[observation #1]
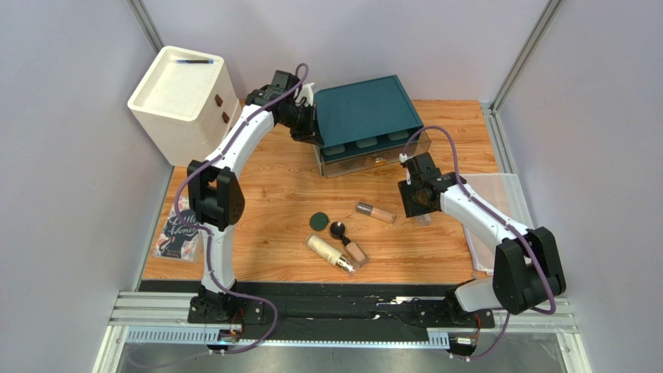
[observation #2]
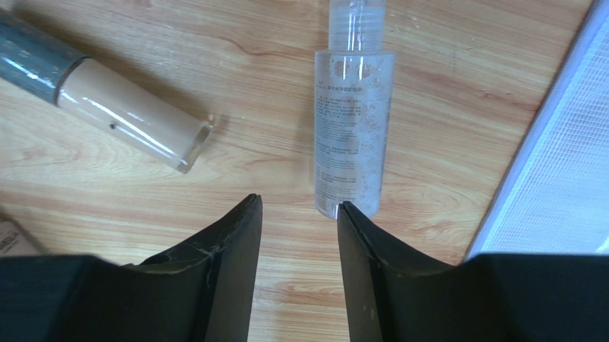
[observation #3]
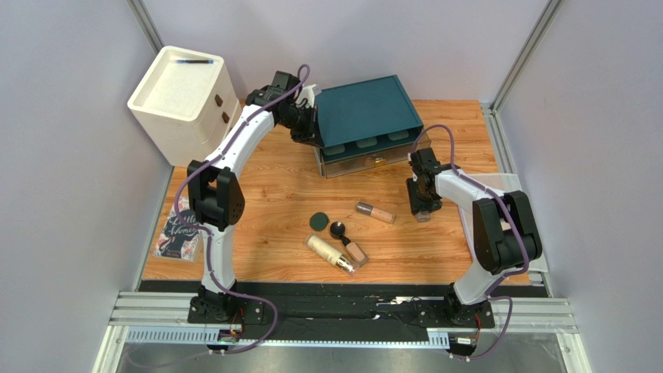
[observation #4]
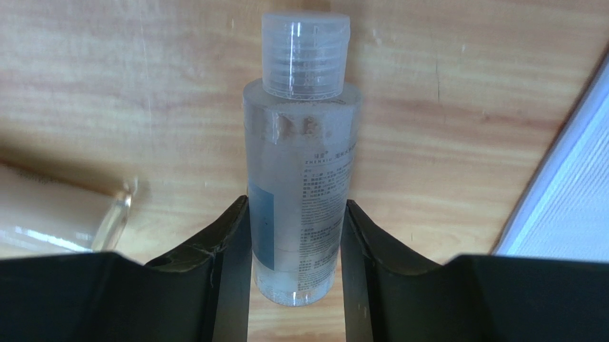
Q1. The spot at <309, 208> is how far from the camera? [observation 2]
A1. Its depth is about 22.0cm.

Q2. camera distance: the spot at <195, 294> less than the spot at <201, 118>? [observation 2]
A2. Yes

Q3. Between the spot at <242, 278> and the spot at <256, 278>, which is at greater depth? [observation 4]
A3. The spot at <256, 278>, by depth.

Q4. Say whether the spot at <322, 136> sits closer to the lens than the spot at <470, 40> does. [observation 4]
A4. Yes

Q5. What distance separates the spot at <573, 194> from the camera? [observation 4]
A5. Looks like 16.9cm.

